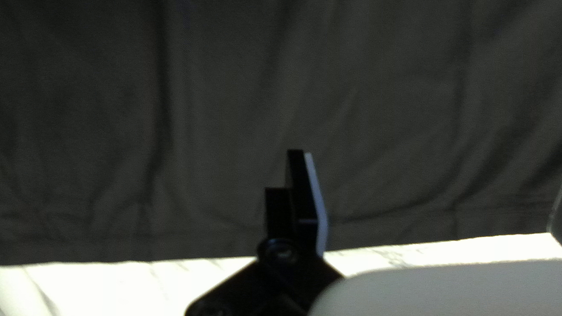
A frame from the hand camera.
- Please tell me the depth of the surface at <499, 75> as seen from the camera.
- approximately 28.8 cm
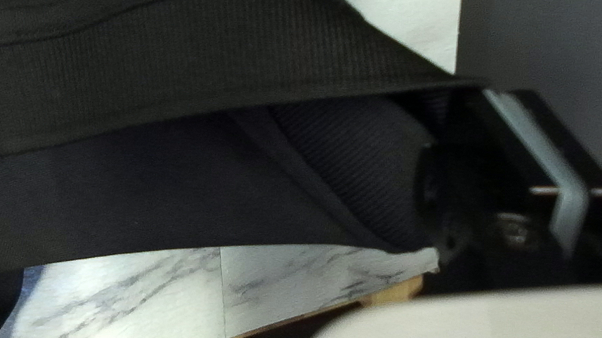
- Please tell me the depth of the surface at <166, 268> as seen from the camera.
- approximately 41.3 cm
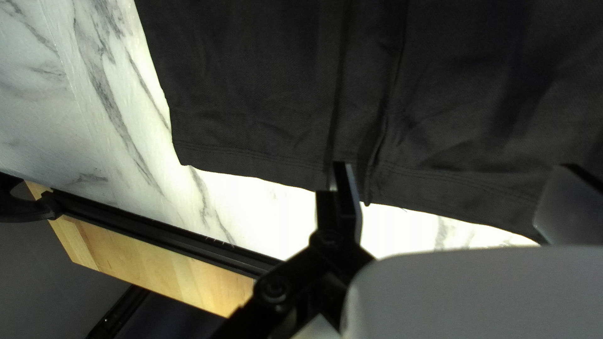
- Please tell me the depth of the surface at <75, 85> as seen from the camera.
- approximately 25.8 cm
